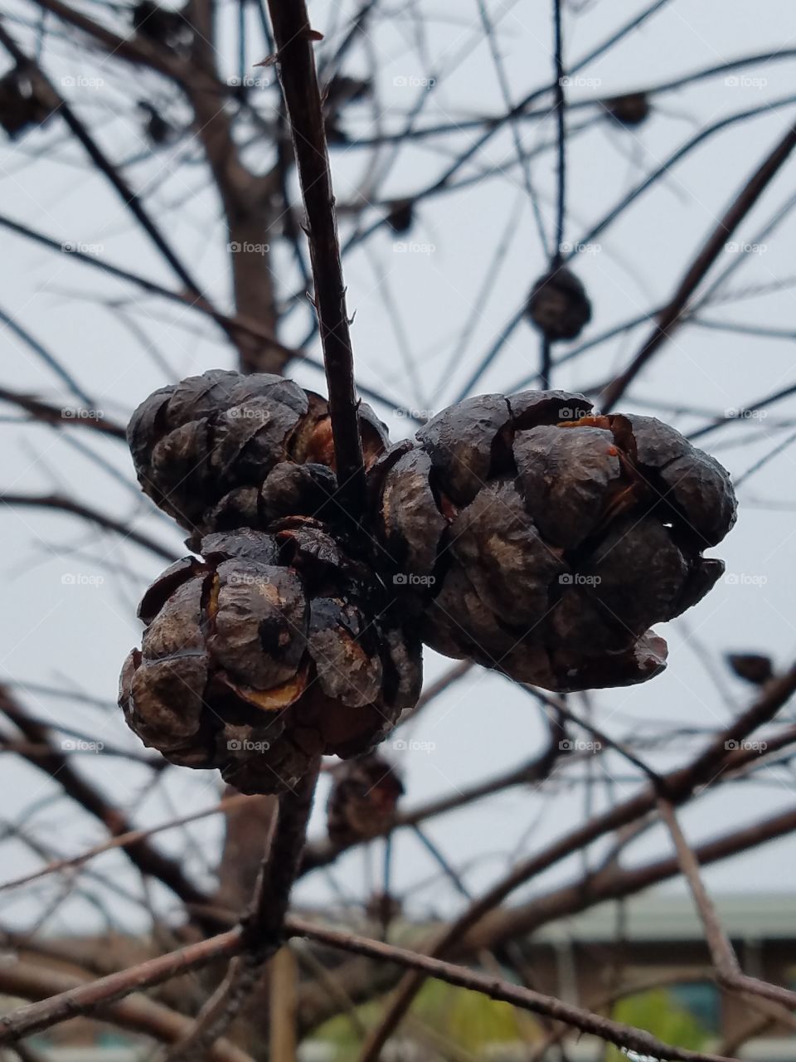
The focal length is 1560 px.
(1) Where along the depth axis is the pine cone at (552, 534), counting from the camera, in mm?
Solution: Maybe 184 mm.
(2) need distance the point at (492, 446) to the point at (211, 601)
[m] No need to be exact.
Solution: They're about 0.04 m apart.
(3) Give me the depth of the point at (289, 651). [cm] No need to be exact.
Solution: About 19 cm.
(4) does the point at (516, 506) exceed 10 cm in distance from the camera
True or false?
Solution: True.
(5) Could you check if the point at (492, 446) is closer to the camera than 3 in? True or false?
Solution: False.
